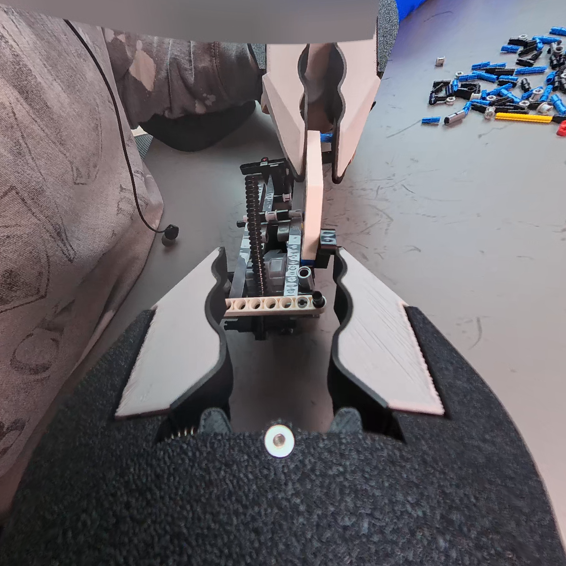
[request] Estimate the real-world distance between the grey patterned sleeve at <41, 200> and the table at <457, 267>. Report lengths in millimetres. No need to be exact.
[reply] 281mm
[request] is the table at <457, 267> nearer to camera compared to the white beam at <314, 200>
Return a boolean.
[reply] False
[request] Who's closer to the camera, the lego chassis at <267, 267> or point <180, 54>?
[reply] The lego chassis at <267, 267>
